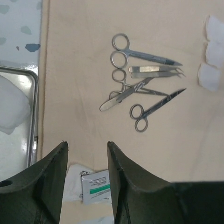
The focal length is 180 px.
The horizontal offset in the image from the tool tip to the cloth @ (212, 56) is 25.5 centimetres right.
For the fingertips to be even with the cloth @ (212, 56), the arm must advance 26.7 centimetres.
